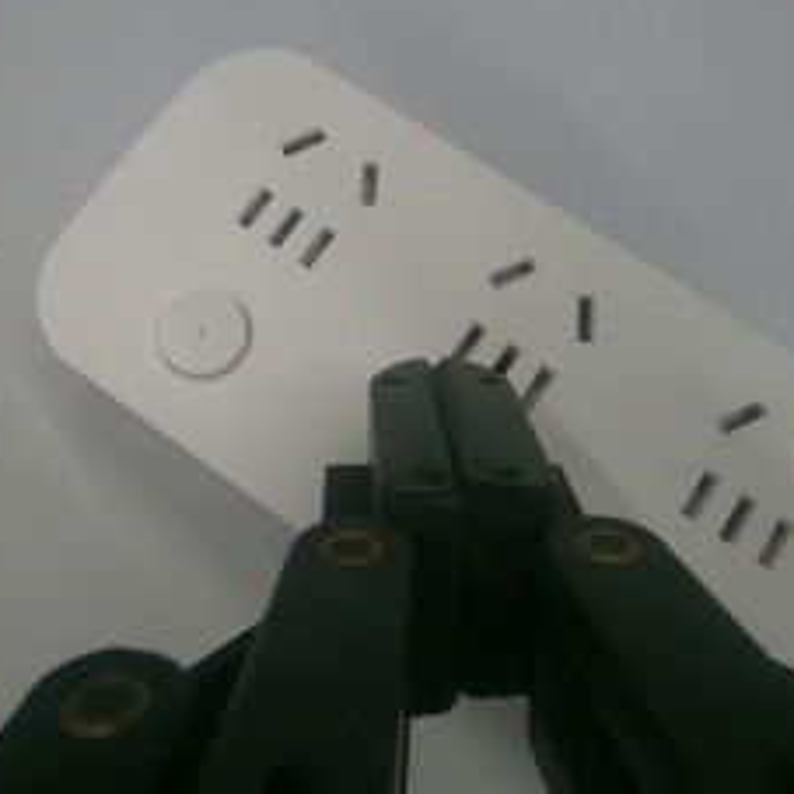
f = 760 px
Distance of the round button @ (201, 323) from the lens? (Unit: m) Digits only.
0.122

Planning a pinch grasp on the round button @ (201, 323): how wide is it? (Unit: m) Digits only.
0.015

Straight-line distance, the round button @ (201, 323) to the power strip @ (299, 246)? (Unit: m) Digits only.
0.021

